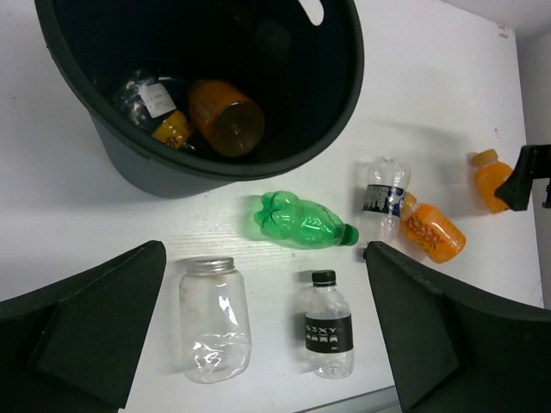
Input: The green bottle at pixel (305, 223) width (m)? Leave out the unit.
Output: 0.058
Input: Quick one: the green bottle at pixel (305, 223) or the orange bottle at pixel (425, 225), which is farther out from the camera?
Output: orange bottle
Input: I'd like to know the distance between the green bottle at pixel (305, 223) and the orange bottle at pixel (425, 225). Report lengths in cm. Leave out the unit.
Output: 20.6
